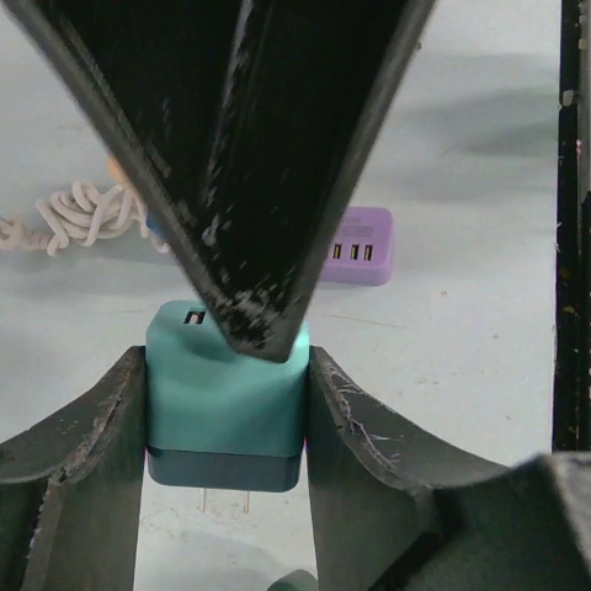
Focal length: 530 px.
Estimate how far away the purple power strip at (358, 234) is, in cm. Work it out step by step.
Actual size: about 5.6 cm
Edges: (355, 284), (361, 206)
Size in the image = sqrt((361 - 355)^2 + (284 - 206)^2) = 78 px
Depth = focal length * actual size / size in the image = 530 * 5.6 / 78 = 38.1 cm
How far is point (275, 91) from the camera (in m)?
0.082
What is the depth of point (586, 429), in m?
0.324
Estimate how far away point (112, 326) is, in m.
0.446
